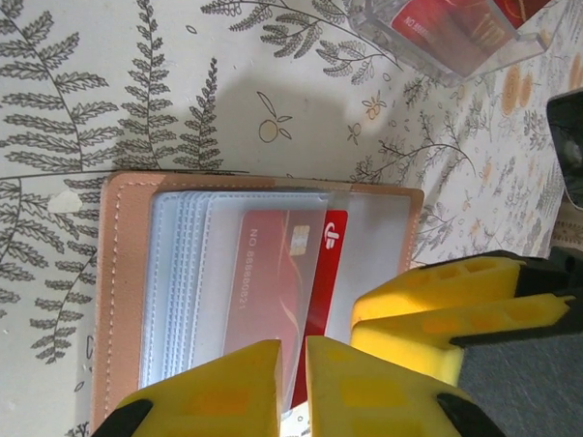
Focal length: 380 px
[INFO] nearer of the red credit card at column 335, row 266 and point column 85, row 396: Point column 85, row 396
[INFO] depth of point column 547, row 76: 36.6 centimetres
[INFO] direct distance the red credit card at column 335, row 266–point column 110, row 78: 10.7 centimetres
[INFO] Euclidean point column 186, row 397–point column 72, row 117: 6.9 centimetres
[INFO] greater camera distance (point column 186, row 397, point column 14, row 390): Point column 14, row 390
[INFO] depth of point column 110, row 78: 9.2 centimetres
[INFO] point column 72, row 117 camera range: 8.8 centimetres
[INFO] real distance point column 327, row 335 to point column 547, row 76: 36.1 centimetres
